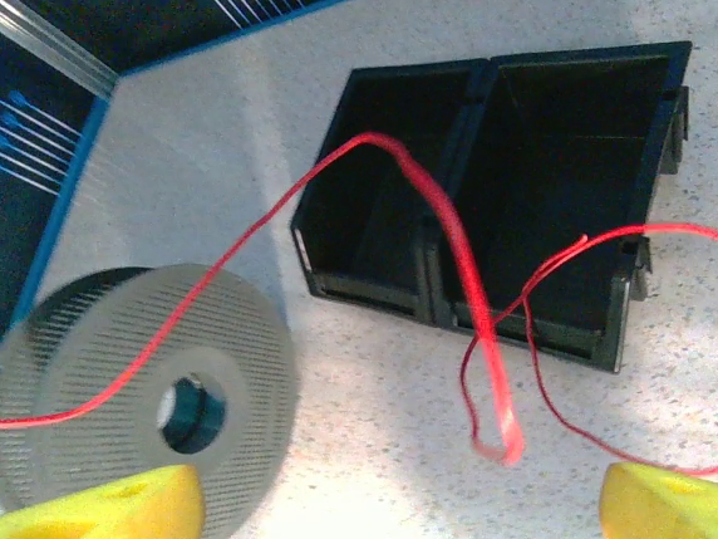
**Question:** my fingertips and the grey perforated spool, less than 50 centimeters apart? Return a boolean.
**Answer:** true

